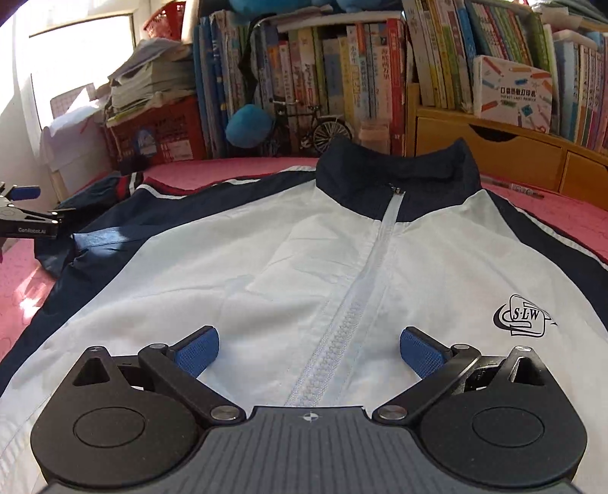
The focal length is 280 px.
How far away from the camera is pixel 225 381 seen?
13.3 centimetres

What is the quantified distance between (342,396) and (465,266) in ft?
0.44

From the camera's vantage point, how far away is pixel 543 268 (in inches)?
6.65

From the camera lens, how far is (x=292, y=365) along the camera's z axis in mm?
138

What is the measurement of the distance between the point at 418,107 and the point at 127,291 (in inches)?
16.84

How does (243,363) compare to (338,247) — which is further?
(338,247)

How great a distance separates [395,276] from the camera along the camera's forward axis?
0.19 m

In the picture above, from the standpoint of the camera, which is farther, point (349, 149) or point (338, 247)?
point (349, 149)

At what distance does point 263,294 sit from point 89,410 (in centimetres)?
13.7

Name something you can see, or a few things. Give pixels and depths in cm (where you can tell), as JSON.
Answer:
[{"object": "model bicycle", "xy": [323, 129], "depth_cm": 43.0}, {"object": "pink table", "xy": [562, 213]}, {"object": "zipper", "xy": [342, 315], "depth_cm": 16.0}, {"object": "blue plush ball", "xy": [249, 125], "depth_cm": 41.8}]

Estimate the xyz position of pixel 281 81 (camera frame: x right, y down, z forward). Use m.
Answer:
(-0.050, -0.309, 0.416)

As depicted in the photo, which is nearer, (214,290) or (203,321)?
(203,321)

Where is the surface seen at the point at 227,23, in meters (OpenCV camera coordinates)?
(-0.142, -0.408, 0.343)

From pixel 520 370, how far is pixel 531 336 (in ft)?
0.29

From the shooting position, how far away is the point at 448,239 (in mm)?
216

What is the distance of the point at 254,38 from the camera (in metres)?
0.37

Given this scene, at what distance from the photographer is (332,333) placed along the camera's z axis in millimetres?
152

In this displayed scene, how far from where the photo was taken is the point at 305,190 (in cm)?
30.2
